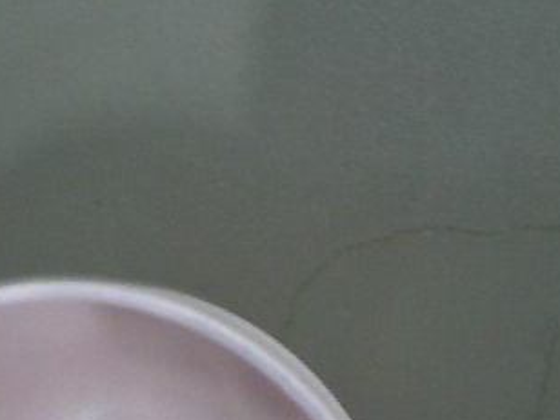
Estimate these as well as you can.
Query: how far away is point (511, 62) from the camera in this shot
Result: 186 millimeters
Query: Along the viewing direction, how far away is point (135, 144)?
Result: 202 millimeters
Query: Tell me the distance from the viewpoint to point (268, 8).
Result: 193 millimeters
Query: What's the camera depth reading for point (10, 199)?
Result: 209 millimeters
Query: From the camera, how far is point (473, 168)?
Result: 190 millimeters
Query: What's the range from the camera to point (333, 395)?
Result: 199 millimeters
